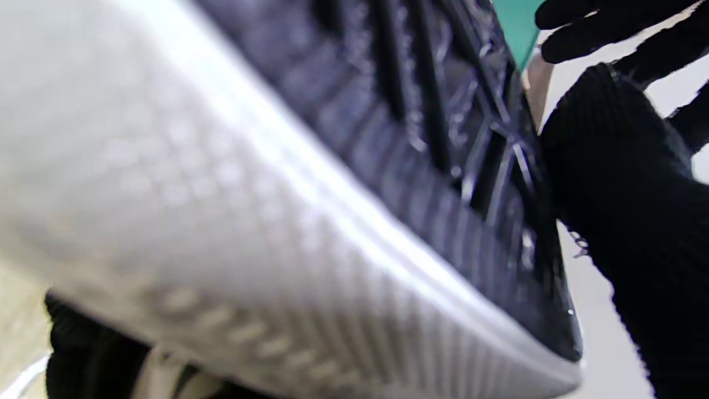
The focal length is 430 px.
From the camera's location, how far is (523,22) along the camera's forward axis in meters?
0.39

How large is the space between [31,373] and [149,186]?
0.539ft

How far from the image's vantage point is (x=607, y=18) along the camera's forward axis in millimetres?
236

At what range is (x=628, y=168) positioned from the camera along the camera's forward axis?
71 millimetres

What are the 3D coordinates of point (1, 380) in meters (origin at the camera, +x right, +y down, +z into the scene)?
(-0.124, 0.064, 0.138)

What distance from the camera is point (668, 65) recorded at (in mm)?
232

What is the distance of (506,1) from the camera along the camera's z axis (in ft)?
1.26

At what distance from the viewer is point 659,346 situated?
2.50 inches

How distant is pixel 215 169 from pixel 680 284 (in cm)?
6.5

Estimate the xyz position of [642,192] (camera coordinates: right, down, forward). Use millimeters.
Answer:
(45, -1, 69)

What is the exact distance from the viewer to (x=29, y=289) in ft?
0.45

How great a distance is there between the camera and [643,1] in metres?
0.23

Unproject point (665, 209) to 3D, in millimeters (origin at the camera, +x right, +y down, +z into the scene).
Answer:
(46, 2, 66)

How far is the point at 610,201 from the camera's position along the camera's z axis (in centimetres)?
7.1
